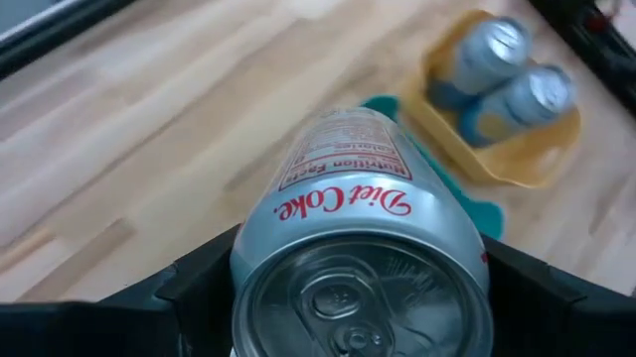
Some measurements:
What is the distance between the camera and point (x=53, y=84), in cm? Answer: Depth: 33.9 cm.
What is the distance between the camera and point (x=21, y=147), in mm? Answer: 322 mm, roughly.
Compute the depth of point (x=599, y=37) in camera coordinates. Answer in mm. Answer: Approximately 496 mm.
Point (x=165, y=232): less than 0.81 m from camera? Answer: Yes
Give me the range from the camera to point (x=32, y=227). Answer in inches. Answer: Maybe 12.3 in.
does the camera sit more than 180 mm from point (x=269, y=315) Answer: No
